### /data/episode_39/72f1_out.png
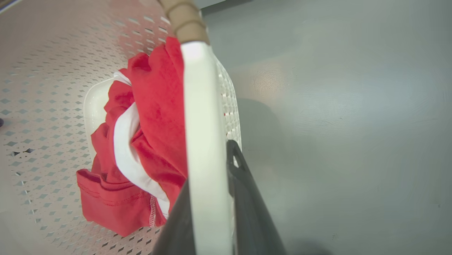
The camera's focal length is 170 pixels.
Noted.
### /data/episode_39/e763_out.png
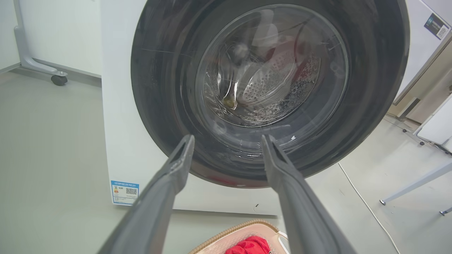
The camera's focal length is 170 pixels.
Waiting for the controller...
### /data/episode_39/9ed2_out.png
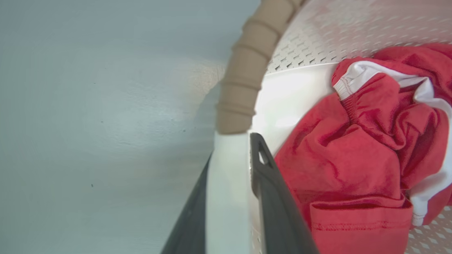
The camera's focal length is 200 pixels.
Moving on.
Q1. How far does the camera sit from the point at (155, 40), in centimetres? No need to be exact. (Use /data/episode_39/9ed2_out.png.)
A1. 19

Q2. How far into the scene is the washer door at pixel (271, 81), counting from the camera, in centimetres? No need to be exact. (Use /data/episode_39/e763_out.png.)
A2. 37

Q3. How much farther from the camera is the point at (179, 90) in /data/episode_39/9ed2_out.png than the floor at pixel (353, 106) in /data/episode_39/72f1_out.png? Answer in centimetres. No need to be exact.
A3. 4

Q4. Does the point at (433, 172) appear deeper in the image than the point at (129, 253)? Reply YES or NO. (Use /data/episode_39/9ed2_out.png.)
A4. NO

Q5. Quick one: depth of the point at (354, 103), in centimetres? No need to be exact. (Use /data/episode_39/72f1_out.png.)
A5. 16

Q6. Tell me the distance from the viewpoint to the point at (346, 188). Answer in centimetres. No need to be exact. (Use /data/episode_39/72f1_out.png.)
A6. 17

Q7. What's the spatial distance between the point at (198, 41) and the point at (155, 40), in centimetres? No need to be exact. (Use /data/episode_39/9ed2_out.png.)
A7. 4

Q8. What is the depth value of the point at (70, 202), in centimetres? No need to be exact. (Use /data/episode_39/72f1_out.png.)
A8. 22

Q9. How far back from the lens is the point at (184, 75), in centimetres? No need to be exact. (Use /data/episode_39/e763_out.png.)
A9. 29

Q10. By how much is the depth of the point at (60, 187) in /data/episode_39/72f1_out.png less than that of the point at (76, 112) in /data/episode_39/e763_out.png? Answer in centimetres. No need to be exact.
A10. 50

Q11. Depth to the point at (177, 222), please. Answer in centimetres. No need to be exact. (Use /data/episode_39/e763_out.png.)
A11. 55

